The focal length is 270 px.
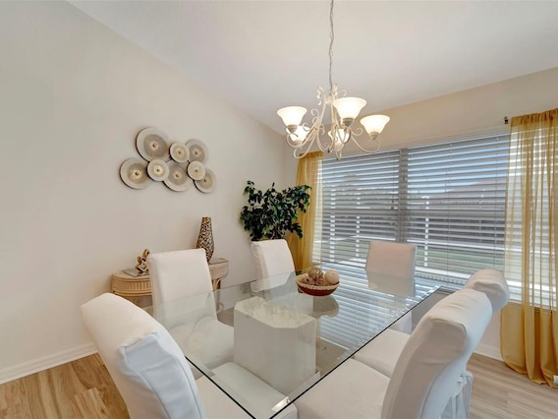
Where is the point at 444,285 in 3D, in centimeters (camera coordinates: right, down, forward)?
(151, 69, 243)

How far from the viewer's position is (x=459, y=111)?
246 centimetres

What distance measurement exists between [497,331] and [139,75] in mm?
3958

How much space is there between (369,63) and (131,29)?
2118mm

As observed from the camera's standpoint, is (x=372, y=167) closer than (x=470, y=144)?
No

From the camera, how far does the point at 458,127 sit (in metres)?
2.46

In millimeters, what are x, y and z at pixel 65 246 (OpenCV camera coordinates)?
(-1765, 305, 2239)

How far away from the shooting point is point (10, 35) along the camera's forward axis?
201cm

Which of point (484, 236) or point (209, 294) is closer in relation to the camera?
point (209, 294)

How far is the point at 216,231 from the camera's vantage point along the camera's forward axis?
3.19 m

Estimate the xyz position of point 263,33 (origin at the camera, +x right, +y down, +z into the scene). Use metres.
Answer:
(-0.12, -1.40, 2.15)

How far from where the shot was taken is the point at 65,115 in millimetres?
2217

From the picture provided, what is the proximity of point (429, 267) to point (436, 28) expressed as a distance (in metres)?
2.03

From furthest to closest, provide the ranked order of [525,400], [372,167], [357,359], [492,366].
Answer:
[372,167] → [492,366] → [525,400] → [357,359]

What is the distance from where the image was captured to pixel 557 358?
1897mm

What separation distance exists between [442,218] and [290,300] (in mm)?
1792

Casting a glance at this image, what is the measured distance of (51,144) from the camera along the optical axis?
7.11ft

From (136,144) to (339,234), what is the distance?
246 centimetres

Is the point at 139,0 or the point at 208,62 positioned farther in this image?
the point at 208,62

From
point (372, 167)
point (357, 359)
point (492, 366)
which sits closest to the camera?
point (357, 359)

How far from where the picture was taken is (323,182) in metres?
3.55

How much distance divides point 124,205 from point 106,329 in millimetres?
2061

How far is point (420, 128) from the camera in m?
2.69
